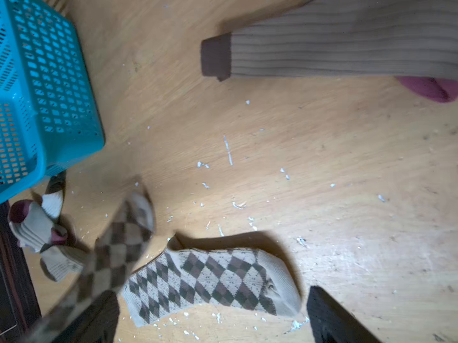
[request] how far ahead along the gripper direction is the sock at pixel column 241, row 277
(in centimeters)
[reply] 11.2 cm.
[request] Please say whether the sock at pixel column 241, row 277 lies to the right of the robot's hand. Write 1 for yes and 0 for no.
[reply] 1
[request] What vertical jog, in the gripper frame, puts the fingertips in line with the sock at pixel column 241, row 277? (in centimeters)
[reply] 11.8 cm down.
